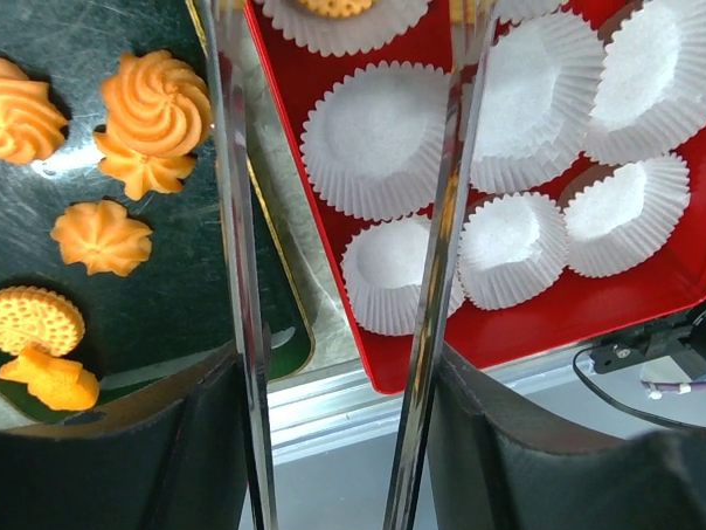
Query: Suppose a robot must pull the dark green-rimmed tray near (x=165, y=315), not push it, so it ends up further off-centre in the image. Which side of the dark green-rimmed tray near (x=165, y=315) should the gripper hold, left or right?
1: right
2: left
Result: 2
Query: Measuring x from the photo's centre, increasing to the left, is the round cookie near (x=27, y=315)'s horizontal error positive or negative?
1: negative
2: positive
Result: 2
